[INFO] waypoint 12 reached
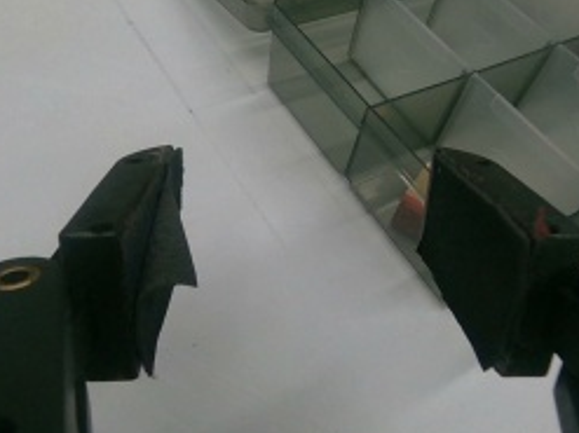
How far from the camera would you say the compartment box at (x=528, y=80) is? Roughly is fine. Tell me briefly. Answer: The camera is 22 cm from the compartment box at (x=528, y=80).
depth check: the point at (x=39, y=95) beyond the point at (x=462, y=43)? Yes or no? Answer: No.
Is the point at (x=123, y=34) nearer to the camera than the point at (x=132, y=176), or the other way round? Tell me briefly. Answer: The closer one is the point at (x=132, y=176).
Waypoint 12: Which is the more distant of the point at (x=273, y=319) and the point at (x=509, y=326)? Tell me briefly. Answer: The point at (x=273, y=319) sits farther back.
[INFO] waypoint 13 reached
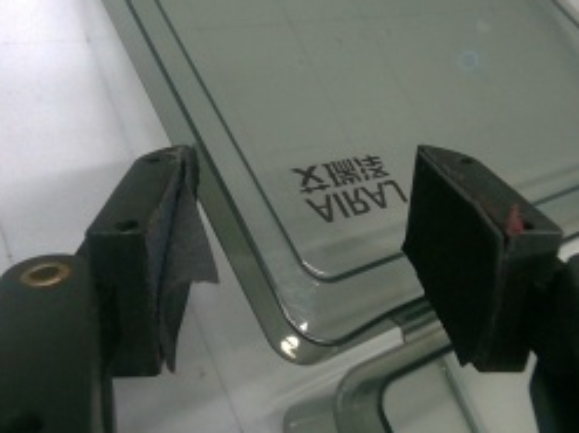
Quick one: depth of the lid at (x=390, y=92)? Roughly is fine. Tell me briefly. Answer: About 16 cm.
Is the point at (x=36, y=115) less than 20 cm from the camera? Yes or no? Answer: Yes.
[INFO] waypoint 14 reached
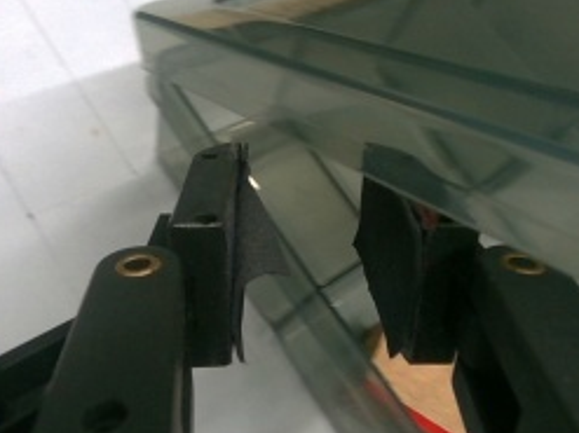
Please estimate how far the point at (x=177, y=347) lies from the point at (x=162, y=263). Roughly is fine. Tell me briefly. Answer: roughly 2 cm
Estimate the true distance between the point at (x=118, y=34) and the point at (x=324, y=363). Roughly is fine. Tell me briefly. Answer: About 12 cm, straight-line.
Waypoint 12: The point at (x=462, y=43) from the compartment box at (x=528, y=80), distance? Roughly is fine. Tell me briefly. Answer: Around 4 cm.
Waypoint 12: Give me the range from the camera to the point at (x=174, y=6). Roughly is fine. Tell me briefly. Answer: Around 25 cm.
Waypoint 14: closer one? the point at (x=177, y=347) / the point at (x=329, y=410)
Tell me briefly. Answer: The point at (x=177, y=347) is closest.
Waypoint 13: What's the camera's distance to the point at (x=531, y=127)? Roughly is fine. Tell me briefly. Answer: It's 18 cm away.
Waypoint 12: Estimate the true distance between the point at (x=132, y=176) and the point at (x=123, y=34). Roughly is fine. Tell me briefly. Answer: I get 17 cm.
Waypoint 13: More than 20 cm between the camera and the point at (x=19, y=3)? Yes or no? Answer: No.
